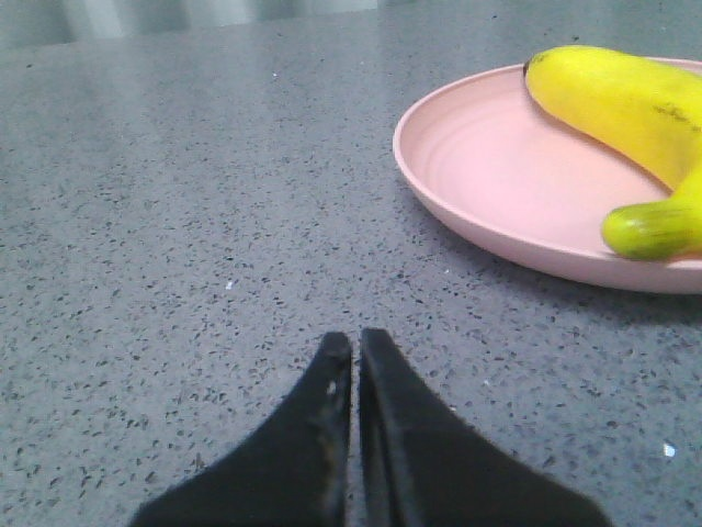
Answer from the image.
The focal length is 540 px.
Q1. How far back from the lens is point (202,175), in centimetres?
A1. About 30.8 cm.

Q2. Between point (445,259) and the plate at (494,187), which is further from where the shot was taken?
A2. The plate at (494,187).

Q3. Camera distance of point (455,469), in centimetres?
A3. About 6.3 cm.

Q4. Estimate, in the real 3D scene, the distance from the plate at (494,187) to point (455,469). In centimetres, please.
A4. About 21.6 cm.

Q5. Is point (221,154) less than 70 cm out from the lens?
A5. Yes.

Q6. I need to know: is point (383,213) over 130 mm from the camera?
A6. Yes.

